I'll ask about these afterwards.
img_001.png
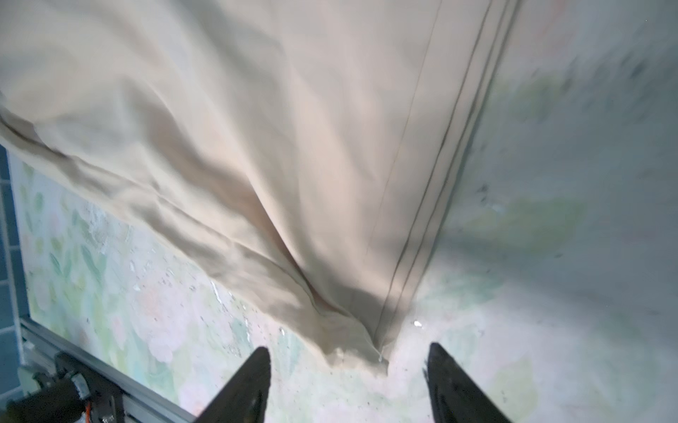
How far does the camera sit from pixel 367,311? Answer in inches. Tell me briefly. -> It's 6.2 in away.
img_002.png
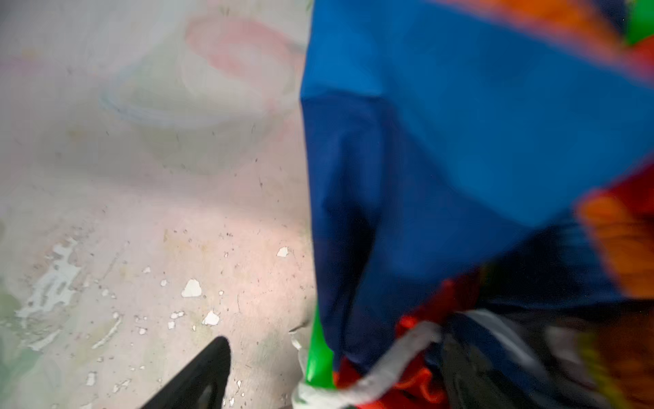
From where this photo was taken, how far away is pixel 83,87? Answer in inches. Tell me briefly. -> About 11.6 in.
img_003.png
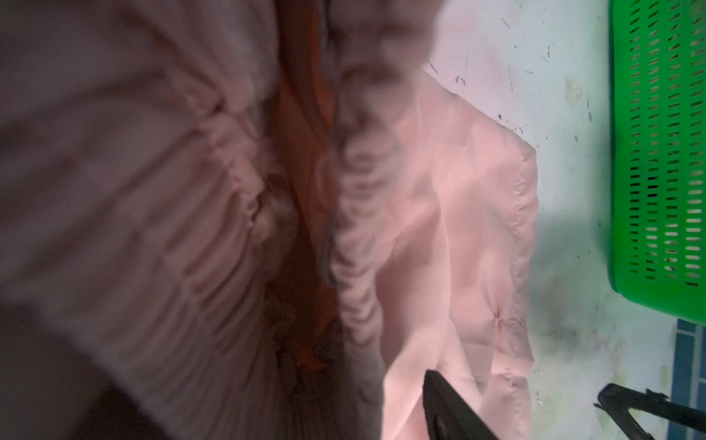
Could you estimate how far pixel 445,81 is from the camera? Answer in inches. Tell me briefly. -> Approximately 6.4 in.
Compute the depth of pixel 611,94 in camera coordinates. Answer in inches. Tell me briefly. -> Its depth is about 9.8 in.
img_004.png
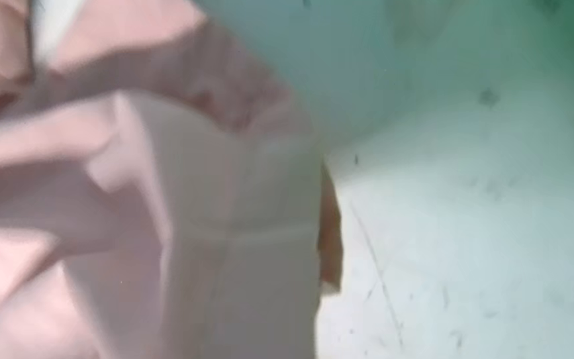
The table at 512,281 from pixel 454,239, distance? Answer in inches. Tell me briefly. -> Just about 0.7 in.
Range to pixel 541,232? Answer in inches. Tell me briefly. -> 6.2 in.
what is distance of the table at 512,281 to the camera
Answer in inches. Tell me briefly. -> I'd estimate 6.4 in.
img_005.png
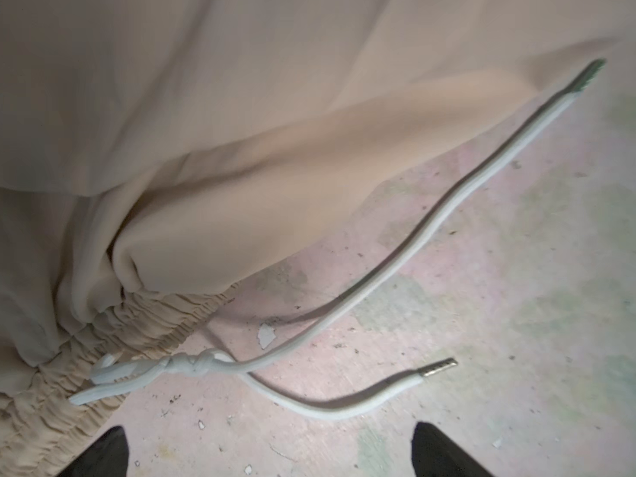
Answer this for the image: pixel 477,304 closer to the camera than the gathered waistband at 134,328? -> No
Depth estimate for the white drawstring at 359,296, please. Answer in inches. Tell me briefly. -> It's 5.9 in away.
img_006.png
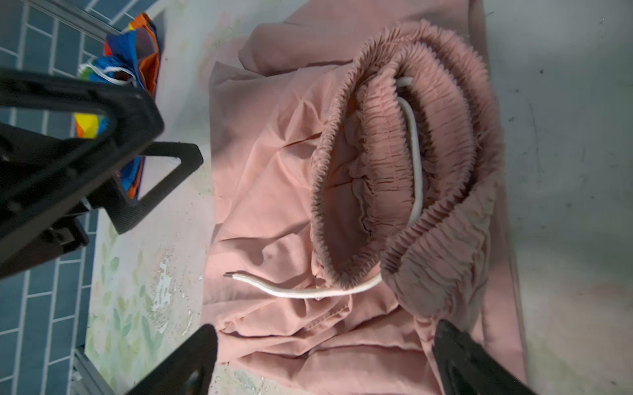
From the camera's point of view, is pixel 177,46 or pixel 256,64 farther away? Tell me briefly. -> Pixel 177,46, by depth.
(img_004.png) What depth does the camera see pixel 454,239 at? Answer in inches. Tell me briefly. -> 6.6 in.
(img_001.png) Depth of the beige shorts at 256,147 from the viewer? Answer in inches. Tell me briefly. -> Depth: 6.4 in.
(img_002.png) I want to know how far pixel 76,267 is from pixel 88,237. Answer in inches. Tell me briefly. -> They're about 1.3 in apart.
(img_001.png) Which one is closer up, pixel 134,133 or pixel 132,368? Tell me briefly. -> That's pixel 134,133.
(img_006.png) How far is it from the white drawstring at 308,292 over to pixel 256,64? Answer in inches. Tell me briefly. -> Just about 8.0 in.
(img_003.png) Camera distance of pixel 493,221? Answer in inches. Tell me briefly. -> Maybe 7.0 in.
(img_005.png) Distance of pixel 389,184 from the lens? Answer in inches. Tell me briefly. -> The depth is 6.1 in.
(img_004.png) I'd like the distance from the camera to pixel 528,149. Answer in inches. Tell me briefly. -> About 6.2 in.
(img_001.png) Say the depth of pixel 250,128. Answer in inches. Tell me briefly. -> 6.4 in or so.
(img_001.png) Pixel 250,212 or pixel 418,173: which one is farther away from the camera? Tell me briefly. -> Farther: pixel 250,212
